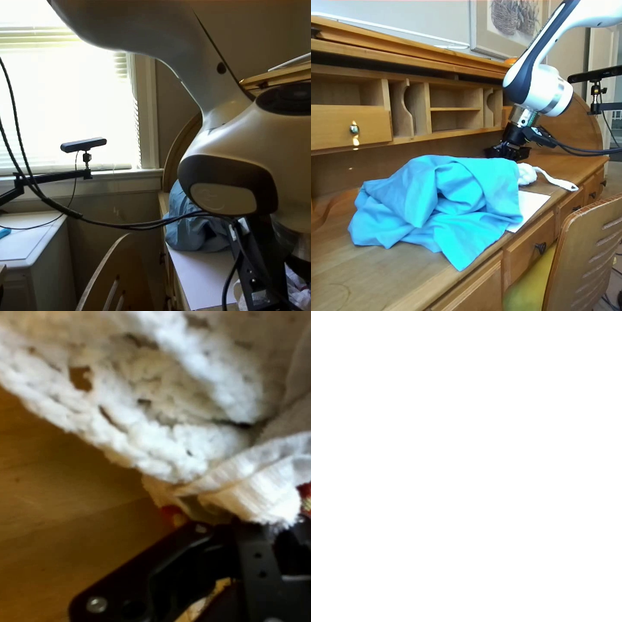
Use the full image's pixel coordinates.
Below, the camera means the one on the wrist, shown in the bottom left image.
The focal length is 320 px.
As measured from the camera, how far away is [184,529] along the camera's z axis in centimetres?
11.9

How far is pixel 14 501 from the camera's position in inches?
6.09

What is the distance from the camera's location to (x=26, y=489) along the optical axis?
0.15 m

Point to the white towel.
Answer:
[188, 397]

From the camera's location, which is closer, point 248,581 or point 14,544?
point 248,581

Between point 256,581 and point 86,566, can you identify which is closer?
point 256,581

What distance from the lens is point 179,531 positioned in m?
0.12

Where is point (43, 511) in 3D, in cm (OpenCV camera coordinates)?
(-5.3, 2.2, 16.2)

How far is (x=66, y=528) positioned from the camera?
0.17m

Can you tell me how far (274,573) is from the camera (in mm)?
85

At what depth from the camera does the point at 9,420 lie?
0.13 metres

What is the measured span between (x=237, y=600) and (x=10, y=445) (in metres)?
0.11

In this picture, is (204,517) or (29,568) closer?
(204,517)

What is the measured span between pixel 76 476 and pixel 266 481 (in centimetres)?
8.7

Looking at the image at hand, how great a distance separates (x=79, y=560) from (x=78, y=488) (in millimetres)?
54

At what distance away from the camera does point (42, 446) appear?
0.14 meters

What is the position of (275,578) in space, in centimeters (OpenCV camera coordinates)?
(3.3, 3.1, 8.3)

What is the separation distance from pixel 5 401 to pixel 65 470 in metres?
0.04
